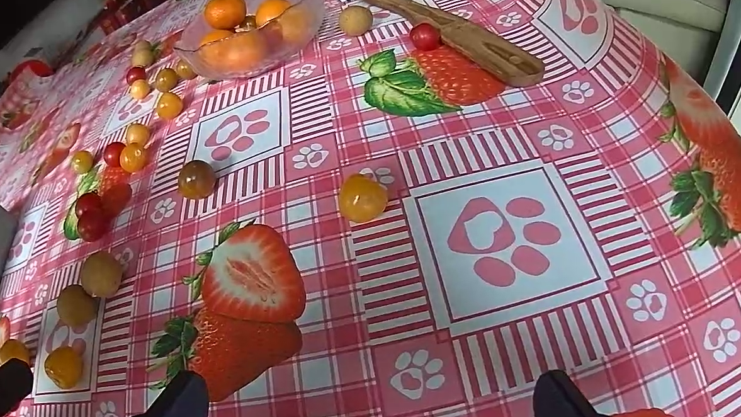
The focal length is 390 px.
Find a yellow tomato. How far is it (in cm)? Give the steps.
Position in the image: (361, 197)
Endpoints: (343, 181), (379, 216)
Size in pixels = √((379 − 343)² + (216 − 181)²) = 50 px
True size ≈ 2.2 cm
Distance from the camera = focal length × true size / size in pixels = 390 × 2.2 / 50 = 17.2 cm
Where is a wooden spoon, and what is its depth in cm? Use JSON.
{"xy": [441, 27], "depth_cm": 23.1}
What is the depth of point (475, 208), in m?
0.166
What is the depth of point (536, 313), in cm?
13.8
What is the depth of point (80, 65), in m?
0.483
